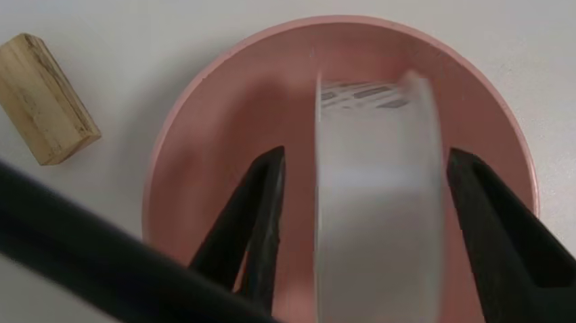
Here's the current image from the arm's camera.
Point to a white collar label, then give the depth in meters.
can't see any white collar label

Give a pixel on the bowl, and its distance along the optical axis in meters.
[224, 103], 0.184m

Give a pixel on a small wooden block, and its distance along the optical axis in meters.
[37, 98], 0.221m

